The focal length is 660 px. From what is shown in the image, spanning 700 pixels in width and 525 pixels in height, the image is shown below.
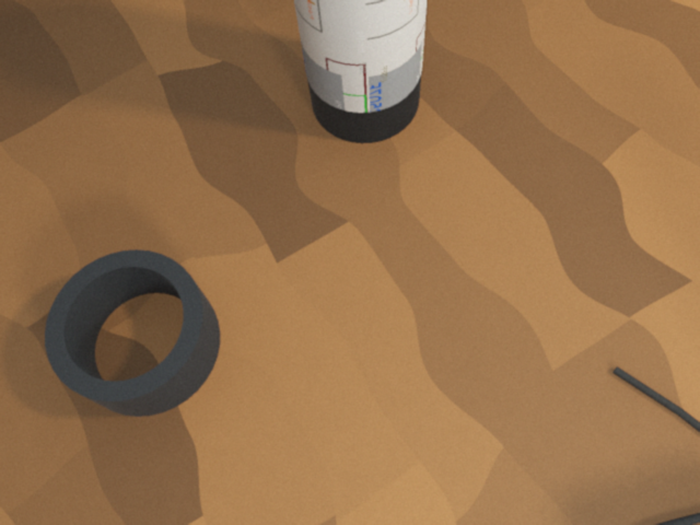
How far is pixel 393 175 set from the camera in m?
0.502

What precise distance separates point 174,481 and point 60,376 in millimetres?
97

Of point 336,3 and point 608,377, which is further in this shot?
point 608,377

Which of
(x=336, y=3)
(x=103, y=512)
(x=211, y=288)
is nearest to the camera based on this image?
(x=336, y=3)

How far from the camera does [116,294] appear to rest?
0.457 metres

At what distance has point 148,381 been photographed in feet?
1.303

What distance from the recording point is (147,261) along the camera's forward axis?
43.0cm

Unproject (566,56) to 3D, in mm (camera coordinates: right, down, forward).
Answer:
(178, -170, 540)

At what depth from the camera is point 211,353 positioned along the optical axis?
1.435 feet

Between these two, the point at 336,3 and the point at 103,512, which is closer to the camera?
the point at 336,3

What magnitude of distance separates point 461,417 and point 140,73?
0.384 metres

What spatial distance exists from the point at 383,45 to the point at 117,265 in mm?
224

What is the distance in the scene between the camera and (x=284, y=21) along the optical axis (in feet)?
1.874

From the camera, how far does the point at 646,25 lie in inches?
21.59

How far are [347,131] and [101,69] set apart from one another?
227mm

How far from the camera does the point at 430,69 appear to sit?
21.32 inches

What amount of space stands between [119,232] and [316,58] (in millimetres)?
197

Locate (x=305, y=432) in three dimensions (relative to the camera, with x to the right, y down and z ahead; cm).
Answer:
(-2.9, 11.1, 42.7)

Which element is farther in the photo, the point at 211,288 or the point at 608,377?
the point at 211,288

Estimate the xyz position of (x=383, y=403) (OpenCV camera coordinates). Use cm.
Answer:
(2.2, 9.3, 43.2)

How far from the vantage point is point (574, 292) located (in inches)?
17.97

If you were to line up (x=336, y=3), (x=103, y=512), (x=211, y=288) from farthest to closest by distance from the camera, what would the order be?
1. (x=211, y=288)
2. (x=103, y=512)
3. (x=336, y=3)

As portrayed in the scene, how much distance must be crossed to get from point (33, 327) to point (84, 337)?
53 mm
